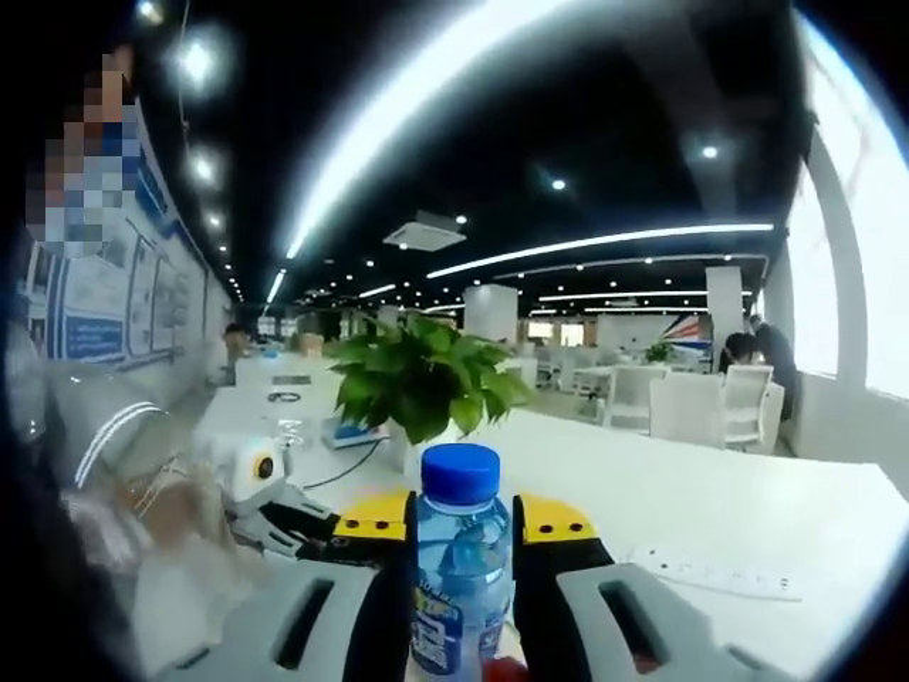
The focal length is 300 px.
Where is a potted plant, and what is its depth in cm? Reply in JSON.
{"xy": [428, 380], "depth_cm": 49.0}
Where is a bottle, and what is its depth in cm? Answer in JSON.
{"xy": [462, 593], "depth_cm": 11.6}
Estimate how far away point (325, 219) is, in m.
3.533
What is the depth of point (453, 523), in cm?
12.8
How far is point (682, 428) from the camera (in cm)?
106.3
